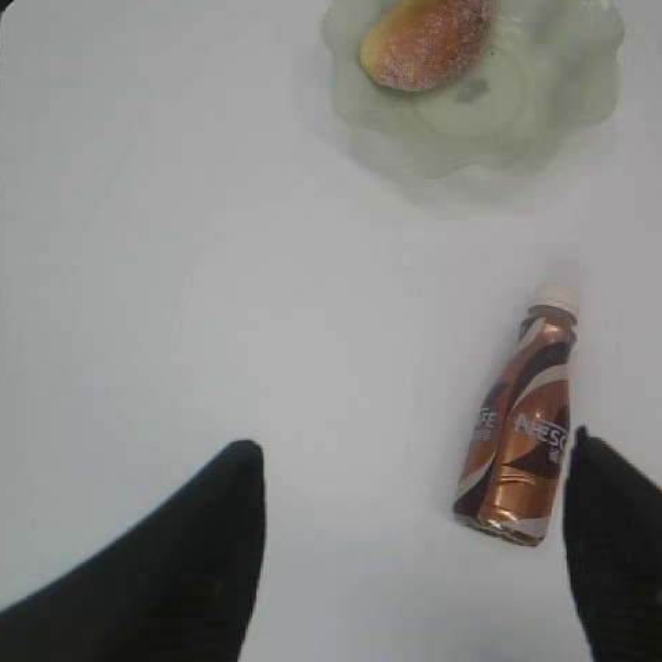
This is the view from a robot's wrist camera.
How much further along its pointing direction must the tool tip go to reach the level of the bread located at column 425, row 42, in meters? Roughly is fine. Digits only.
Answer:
0.42
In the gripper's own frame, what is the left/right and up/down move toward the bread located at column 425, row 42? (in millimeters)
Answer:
right by 10, up by 76
